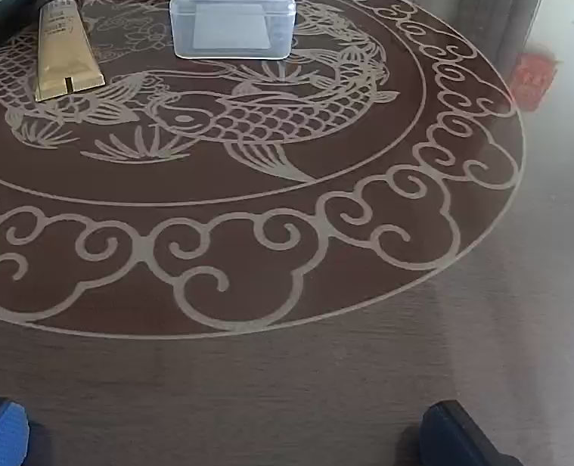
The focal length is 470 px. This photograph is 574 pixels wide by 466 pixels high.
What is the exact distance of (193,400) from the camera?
0.384 feet

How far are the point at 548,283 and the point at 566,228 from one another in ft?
0.121

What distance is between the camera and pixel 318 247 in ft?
0.510

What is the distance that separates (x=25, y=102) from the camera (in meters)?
0.195

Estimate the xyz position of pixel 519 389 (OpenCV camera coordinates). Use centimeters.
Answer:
(7.5, 4.7, 12.9)

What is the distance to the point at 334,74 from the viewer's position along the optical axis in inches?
8.98

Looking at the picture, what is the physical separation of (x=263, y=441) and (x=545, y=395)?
0.303 ft

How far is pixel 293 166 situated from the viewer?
0.180 meters

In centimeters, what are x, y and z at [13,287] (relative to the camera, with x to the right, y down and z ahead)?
(-8.8, 1.7, 13.1)

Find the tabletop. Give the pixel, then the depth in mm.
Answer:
[553, 281], 159 mm

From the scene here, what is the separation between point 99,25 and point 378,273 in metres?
0.222

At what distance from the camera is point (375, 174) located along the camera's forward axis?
0.182 meters

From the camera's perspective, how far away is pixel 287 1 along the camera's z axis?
0.706ft

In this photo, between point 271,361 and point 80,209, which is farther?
point 80,209

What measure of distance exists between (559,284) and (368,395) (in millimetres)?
94

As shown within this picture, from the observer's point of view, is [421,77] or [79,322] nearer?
[79,322]

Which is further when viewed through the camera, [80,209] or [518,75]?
[518,75]

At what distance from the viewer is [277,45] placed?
0.752 feet
